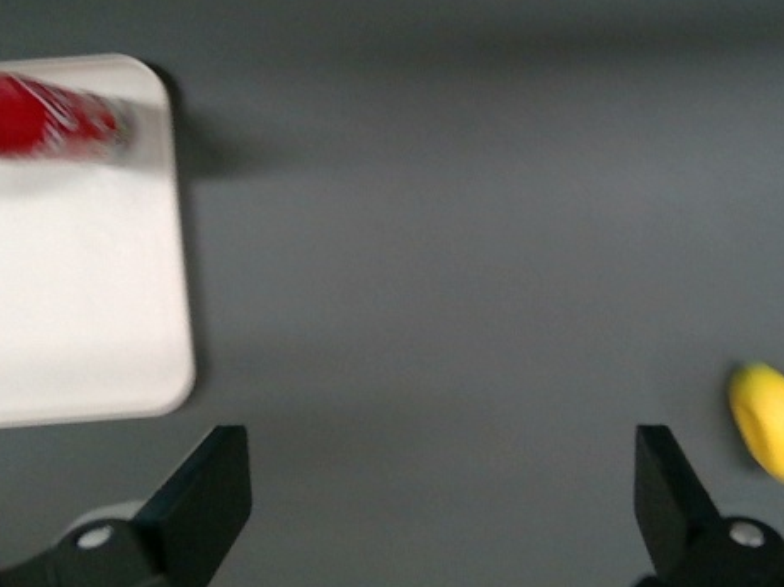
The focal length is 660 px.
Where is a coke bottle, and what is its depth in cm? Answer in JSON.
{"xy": [0, 114], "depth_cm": 35.4}
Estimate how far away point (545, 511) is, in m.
0.507
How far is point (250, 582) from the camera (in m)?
0.501
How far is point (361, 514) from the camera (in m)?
0.502
